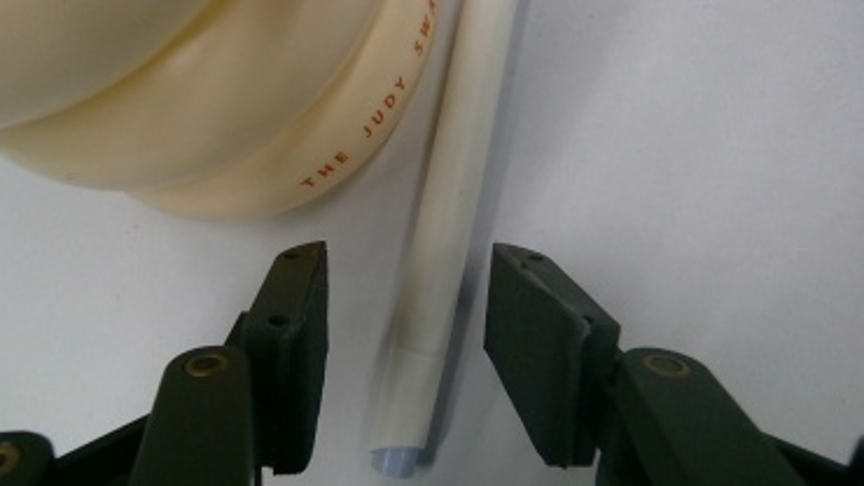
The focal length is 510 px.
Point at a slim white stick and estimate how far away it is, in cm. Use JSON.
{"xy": [461, 155], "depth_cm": 11.7}
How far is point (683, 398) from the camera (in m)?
0.063
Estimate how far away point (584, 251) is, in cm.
11.4
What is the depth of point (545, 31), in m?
0.120
